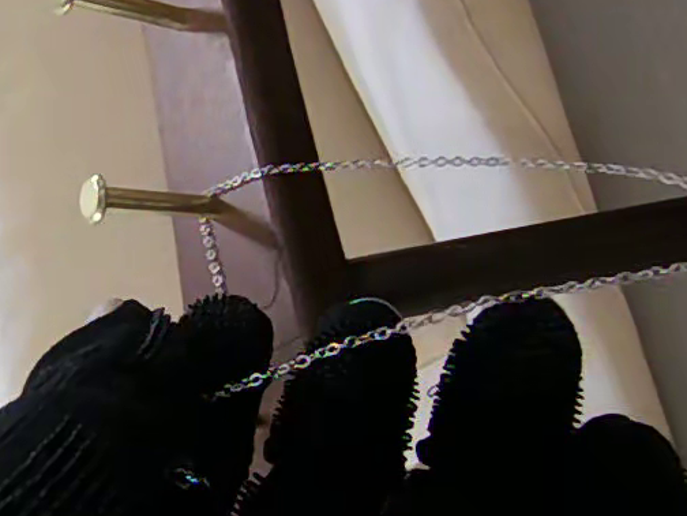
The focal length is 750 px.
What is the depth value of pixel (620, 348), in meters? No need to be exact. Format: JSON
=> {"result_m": 0.34}
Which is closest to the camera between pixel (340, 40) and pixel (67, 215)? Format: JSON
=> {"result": "pixel (67, 215)"}
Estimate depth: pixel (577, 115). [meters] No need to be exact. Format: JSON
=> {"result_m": 0.38}
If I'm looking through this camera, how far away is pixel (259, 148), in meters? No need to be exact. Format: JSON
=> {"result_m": 0.15}
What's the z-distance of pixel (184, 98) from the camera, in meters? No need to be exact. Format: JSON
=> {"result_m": 0.17}
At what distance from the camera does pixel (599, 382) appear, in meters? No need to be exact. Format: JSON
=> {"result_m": 0.33}
